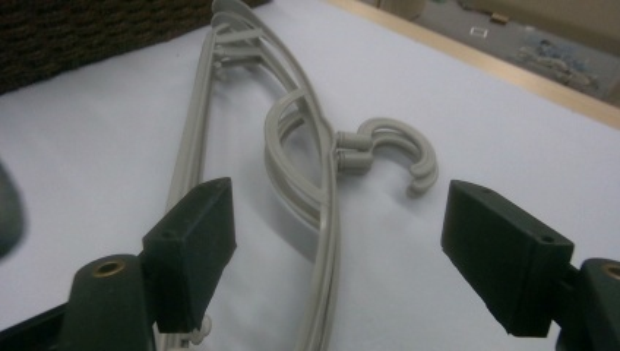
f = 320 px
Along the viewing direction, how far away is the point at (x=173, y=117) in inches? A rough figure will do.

roughly 11 inches

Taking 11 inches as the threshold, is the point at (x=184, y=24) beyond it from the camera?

yes

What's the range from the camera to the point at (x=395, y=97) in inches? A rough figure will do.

roughly 13 inches

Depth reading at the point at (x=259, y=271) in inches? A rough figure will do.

roughly 8 inches

